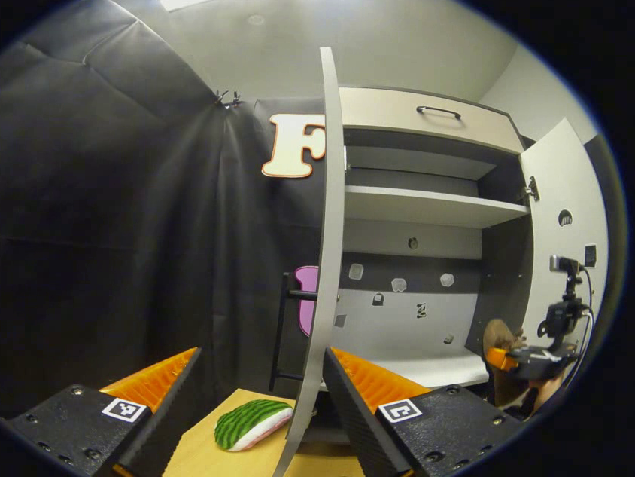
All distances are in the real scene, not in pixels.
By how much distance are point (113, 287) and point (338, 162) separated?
0.469 m

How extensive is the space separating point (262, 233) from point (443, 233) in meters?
0.576

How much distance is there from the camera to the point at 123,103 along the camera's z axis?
0.993 feet

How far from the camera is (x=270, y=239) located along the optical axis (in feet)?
2.424

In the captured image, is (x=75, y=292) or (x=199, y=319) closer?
(x=75, y=292)

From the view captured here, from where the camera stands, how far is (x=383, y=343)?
26.03 inches

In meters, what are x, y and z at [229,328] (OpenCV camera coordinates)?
(-0.278, 0.336, 0.698)

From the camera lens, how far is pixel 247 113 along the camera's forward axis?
2.656 feet

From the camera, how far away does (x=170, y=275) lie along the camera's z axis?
520 mm

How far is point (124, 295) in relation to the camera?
14.24 inches

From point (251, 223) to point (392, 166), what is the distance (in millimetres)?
485

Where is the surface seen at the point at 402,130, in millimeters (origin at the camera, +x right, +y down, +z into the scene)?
(202, -269, 470)

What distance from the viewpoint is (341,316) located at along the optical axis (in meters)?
0.685

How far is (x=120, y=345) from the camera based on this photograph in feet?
1.066

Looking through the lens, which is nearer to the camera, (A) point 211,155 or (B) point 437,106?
(B) point 437,106

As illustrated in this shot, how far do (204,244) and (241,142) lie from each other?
446 millimetres

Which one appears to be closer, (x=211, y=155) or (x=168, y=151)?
(x=168, y=151)
